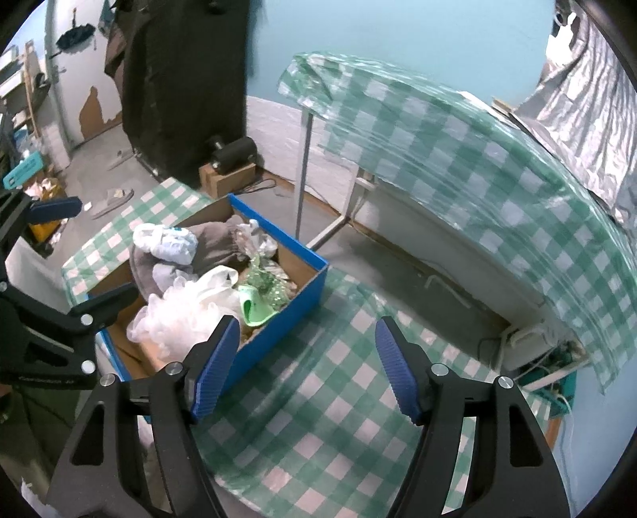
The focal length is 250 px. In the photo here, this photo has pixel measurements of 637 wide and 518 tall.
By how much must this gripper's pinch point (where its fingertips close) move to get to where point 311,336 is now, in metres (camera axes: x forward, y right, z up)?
(0.241, 0.005, -0.086)

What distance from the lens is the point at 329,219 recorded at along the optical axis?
1064mm

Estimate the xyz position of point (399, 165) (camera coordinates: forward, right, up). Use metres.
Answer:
(0.353, 0.146, 0.146)

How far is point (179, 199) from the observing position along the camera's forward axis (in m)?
0.540

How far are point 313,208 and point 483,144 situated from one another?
0.880m

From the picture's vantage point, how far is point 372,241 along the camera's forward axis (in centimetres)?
102.6

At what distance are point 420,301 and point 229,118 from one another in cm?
117.3

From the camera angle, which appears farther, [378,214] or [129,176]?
[129,176]

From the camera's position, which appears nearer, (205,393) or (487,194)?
(205,393)

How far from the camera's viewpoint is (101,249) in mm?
422

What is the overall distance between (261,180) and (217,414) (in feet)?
3.670

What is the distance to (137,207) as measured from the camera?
0.505 m

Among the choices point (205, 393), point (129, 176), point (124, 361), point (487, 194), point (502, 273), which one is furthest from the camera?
point (129, 176)

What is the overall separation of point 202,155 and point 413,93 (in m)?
1.029

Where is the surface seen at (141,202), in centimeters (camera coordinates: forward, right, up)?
(51.6, -42.9, 14.3)

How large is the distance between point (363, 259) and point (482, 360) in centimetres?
65.8

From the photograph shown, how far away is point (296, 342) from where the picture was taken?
363mm

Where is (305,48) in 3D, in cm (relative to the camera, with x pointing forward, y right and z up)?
(65.9, -1.0, 77.0)

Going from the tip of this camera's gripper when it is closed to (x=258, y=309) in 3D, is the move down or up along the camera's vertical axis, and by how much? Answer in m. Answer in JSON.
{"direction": "down", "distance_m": 0.025}

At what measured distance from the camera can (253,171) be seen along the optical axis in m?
1.147

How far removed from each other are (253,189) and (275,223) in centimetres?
25.4

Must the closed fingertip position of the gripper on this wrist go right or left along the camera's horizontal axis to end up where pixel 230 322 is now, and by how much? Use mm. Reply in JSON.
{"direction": "left", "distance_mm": 36}

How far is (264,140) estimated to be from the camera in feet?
3.608

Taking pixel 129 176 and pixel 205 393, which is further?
pixel 129 176

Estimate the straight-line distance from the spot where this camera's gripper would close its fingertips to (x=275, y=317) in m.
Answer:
0.155

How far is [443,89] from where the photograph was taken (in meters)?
0.353

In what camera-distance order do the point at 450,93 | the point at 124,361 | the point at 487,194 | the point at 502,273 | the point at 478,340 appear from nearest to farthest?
the point at 124,361 → the point at 487,194 → the point at 450,93 → the point at 502,273 → the point at 478,340
